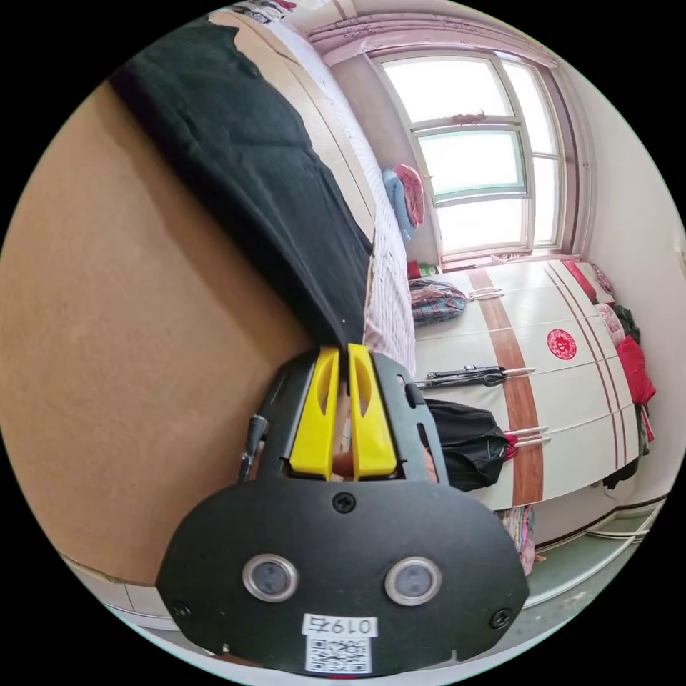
### Which is closer to the camera if you compare point (491,234) and point (441,182)? Return JSON.
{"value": "point (441,182)"}

### How far off is point (482,409) from whoever took this picture in cm? Return JSON.
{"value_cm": 145}

### Distance from point (426,204) to point (482,409) in cm? Return JSON.
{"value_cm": 260}

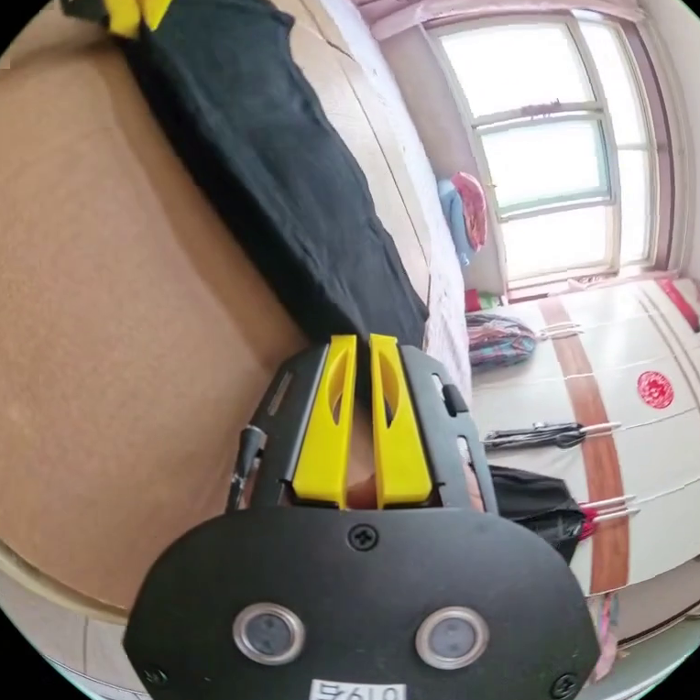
### Which is closer to the camera if you compare point (388,172) and point (459,251)? Return JSON.
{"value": "point (388,172)"}

### How far off is point (558,191) from whoever took this picture in cm? Return JSON.
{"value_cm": 201}

### Distance from point (388,172) to point (467,201) in cm? Return JSON.
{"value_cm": 178}

